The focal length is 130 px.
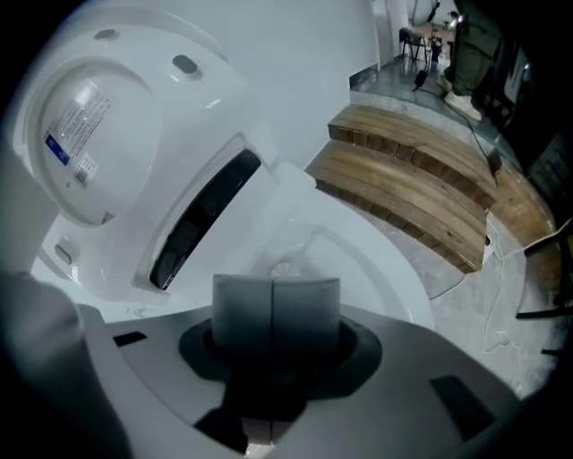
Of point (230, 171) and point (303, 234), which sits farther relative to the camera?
point (303, 234)

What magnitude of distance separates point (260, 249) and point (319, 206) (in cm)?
14.0

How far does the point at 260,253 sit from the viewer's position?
9.77 inches

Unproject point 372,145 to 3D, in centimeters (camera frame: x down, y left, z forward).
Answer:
(-46.8, -48.5, 59.0)

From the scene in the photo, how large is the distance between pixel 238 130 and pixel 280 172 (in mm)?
112

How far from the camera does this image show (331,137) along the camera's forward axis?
727 mm

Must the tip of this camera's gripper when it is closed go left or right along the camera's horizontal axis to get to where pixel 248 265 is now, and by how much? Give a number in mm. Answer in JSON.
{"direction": "left", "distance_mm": 59}

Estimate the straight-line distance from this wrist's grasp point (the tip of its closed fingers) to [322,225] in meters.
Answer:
0.172

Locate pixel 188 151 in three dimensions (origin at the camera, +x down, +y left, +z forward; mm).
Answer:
(-100, 118, 133)

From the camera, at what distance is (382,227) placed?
53.4cm

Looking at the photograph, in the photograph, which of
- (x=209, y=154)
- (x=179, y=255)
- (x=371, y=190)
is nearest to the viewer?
(x=209, y=154)

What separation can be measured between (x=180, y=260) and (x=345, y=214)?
0.296 metres

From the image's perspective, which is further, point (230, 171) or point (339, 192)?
point (339, 192)

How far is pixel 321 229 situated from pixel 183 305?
31.8 cm

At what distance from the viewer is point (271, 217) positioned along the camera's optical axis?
248 mm

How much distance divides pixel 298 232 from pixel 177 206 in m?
0.241

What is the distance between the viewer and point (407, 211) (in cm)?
44.5

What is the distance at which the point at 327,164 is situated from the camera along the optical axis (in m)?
0.665

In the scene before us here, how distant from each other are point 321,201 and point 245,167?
0.155m

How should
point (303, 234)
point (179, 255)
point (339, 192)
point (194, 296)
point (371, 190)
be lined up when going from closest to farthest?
point (179, 255), point (194, 296), point (303, 234), point (371, 190), point (339, 192)

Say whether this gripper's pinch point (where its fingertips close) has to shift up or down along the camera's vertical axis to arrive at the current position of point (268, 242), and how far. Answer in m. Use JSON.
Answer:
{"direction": "up", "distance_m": 0.032}

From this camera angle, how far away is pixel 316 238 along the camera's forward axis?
1.058 feet

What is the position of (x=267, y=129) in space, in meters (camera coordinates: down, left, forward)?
(-0.168, 0.028, 0.192)

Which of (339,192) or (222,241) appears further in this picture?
(339,192)

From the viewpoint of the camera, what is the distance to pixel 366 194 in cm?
53.5

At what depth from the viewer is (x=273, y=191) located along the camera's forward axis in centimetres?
24.5

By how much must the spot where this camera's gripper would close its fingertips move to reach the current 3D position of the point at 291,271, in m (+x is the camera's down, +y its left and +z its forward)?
(0.060, -0.028, 0.271)
